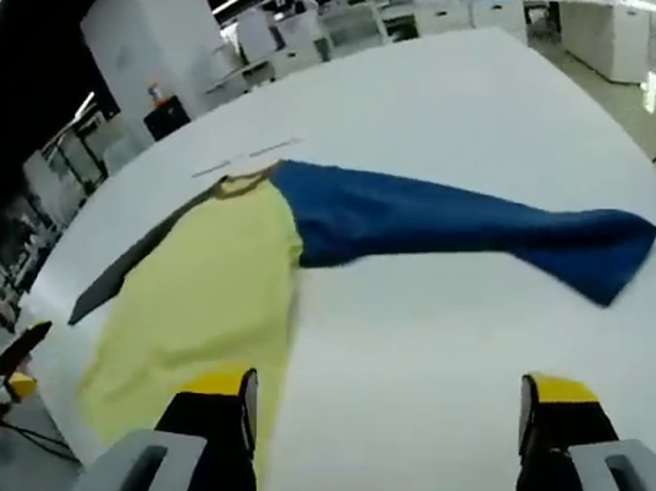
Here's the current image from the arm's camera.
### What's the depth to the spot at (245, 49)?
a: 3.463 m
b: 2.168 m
b

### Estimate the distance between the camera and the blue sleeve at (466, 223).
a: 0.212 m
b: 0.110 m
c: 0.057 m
a

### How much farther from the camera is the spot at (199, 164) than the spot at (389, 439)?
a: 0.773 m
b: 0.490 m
b

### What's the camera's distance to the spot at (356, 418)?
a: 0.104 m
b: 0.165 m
b

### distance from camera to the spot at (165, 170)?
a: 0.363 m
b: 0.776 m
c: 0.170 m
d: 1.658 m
b

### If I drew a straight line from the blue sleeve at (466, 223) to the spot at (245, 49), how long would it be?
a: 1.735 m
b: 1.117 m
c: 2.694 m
c

